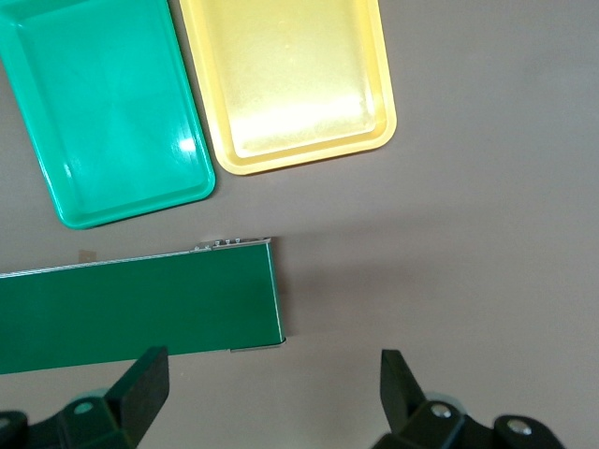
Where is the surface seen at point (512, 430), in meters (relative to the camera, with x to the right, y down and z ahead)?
(0.055, 0.054, 0.094)

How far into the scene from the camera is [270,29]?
521 mm

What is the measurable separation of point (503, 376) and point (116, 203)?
692 mm

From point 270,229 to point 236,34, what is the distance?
0.960ft

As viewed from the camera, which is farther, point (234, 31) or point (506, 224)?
point (506, 224)

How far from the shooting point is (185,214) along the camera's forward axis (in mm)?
569

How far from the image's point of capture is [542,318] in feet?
1.908

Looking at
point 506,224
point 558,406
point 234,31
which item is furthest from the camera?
point 558,406

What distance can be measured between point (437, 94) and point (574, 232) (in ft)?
0.996

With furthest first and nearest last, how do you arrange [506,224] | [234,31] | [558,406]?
1. [558,406]
2. [506,224]
3. [234,31]

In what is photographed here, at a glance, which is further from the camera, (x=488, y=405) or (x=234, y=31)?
(x=488, y=405)

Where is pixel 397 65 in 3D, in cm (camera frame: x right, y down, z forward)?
(13.9, -23.5, 52.5)

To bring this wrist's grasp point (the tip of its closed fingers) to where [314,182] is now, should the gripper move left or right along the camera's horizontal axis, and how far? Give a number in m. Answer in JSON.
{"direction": "right", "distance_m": 0.031}

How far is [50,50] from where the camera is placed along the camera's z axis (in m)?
0.536

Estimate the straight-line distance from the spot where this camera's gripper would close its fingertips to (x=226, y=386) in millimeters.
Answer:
514

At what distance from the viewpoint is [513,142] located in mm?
539

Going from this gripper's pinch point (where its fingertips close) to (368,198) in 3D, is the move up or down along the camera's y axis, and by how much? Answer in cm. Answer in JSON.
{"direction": "up", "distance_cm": 10.2}

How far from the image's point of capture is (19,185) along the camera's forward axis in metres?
0.569

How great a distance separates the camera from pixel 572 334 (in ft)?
1.917

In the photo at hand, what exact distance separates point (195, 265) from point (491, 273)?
17.99 inches

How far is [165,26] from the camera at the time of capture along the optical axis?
51.8 cm

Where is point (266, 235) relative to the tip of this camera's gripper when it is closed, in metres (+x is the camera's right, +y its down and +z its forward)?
(-0.045, -0.045, 0.408)

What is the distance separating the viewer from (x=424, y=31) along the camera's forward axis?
51.7 centimetres

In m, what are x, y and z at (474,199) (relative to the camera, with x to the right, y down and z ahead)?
(0.266, -0.041, 0.554)

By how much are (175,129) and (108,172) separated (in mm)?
128

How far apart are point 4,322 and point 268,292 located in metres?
0.393

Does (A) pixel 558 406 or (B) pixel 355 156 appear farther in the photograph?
(A) pixel 558 406
